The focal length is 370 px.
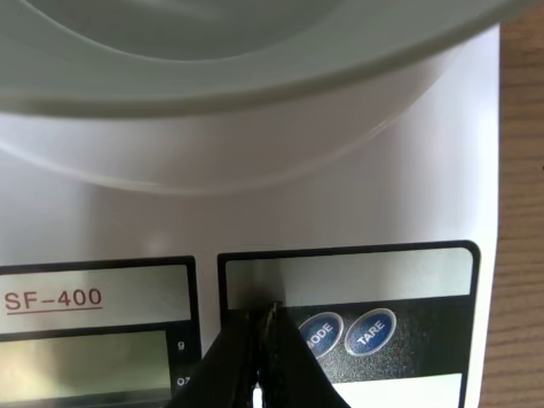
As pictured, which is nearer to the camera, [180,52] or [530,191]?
[180,52]

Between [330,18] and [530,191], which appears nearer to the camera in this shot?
[330,18]

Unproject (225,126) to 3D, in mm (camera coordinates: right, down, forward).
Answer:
(-11, -18, 86)

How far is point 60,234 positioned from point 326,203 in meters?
0.064

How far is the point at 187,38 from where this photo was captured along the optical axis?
3.73 inches

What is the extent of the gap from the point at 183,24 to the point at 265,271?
0.066m

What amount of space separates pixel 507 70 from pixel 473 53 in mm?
34

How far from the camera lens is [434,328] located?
102mm

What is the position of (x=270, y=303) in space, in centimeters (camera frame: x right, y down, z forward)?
(0.0, 2.5, 9.5)

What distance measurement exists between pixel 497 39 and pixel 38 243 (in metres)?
0.123

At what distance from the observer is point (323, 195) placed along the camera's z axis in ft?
0.302

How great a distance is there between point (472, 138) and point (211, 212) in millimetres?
68

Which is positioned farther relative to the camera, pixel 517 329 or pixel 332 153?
pixel 517 329

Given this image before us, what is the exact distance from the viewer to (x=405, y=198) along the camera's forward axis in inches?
3.73

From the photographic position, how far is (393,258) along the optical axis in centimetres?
9.7

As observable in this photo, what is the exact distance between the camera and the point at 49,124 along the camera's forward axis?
8.1 cm

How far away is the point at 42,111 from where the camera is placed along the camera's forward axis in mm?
81

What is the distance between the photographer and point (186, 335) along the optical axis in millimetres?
94

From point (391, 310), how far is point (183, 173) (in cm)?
6.4

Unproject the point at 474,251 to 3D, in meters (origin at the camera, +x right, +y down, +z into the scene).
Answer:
(0.053, 0.013, 0.099)

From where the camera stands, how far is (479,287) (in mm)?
101
